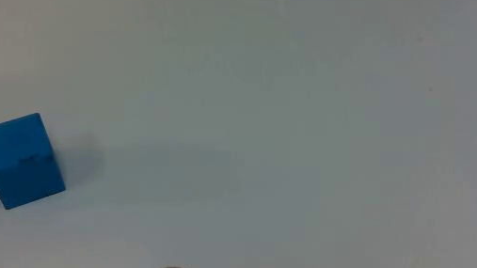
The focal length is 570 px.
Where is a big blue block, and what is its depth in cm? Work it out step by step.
Location: (21, 159)
Edges: (6, 121), (33, 201)
Apparent size = √((33 − 6)² + (201 − 121)²) = 84 px
Actual size ≈ 6.8 cm
Depth = focal length × actual size ÷ apparent size = 570 × 6.8 ÷ 84 = 46.1 cm
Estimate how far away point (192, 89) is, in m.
0.56
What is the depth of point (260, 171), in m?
0.49
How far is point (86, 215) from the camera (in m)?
0.46
